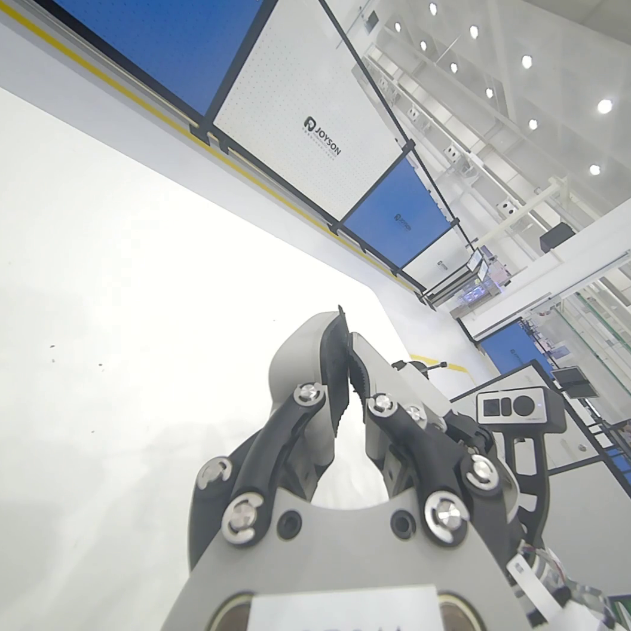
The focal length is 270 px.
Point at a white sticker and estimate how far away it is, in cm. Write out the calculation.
Pixel: (391, 607)
Edge pixels: (251, 608), (438, 608)
Apparent size = 438 - 251 = 187 px
Actual size: about 3.4 cm
Depth = focal length * actual size / apparent size = 270 * 3.4 / 187 = 4.9 cm
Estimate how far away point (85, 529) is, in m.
0.15
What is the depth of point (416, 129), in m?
4.78
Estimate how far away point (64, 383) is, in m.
0.18
